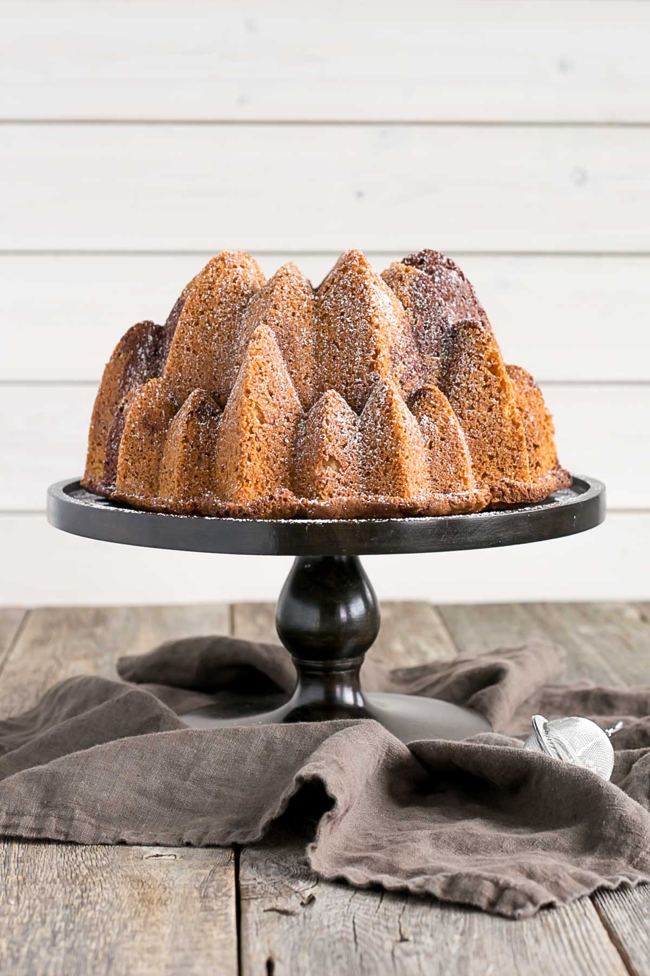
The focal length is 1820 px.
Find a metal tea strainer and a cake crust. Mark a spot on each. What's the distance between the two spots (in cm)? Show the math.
Metal tea strainer: pixel (574, 742), depth ≈ 88.8 cm
Cake crust: pixel (320, 398), depth ≈ 90.7 cm
Offset across the image ≈ 20.9 cm
Depth offset = 90.7 - 88.8 = 1.9 cm
Straight-line distance = sqrt(offset across the image^2 + depth offset^2) = sqrt(20.9^2 + 1.9^2) = 21.0 cm
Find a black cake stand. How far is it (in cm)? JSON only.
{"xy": [332, 589], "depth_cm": 98.5}
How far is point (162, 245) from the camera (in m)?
1.420
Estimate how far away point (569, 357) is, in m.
1.455
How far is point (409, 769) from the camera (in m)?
0.892
